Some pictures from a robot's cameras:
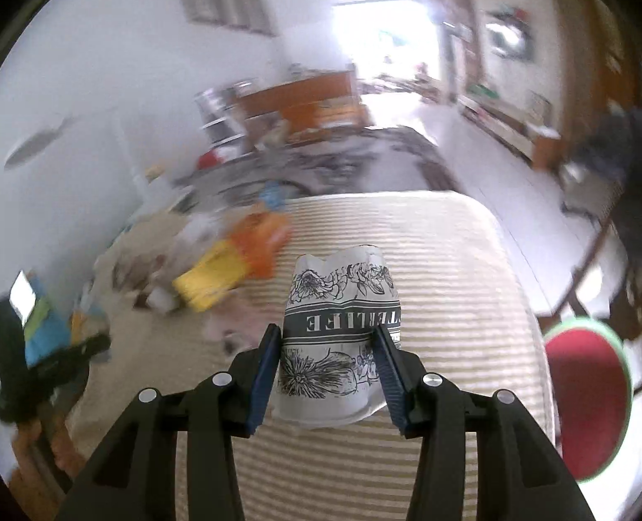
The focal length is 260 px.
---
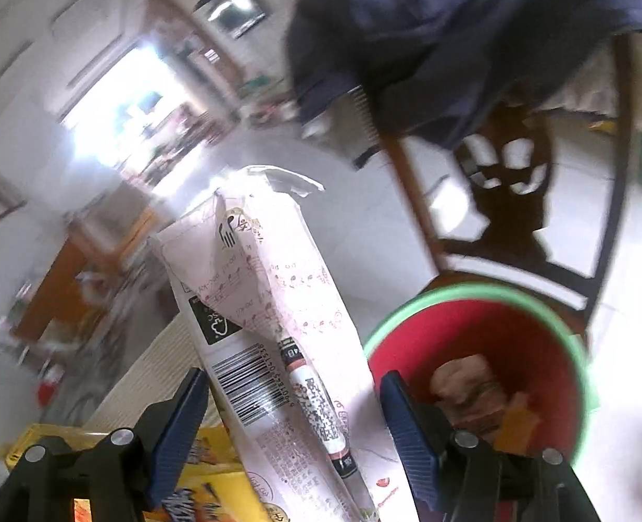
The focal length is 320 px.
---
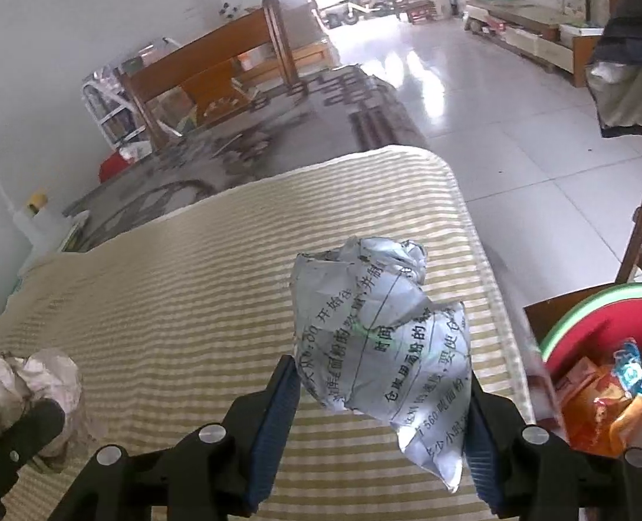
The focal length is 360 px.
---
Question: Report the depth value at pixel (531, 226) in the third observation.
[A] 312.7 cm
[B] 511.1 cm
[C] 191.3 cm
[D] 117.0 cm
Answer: D

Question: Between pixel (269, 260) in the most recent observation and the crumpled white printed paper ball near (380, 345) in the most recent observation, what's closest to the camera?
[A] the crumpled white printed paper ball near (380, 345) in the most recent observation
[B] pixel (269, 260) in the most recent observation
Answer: A

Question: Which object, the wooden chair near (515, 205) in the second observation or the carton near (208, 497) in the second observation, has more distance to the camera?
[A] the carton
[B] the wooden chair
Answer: B

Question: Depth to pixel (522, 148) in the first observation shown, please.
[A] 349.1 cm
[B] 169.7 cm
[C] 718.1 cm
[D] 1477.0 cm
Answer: B

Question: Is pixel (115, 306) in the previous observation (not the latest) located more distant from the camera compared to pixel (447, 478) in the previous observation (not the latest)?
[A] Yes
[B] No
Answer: A

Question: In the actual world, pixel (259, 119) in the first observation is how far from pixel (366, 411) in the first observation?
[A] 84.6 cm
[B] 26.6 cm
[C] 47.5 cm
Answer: A

